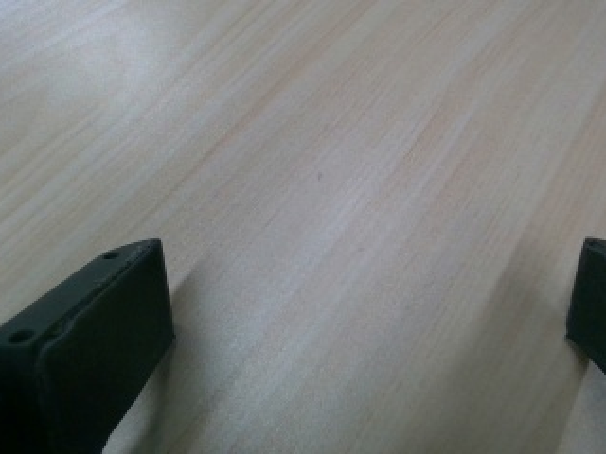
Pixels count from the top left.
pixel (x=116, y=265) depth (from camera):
76 mm.
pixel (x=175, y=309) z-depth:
101 mm.
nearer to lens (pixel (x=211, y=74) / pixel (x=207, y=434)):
Pixel (x=207, y=434).
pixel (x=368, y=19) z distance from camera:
146 mm.
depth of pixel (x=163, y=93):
134 mm.
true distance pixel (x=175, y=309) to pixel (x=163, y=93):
72 mm.
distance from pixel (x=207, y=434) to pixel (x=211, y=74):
106 mm.
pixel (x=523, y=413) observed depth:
86 mm.
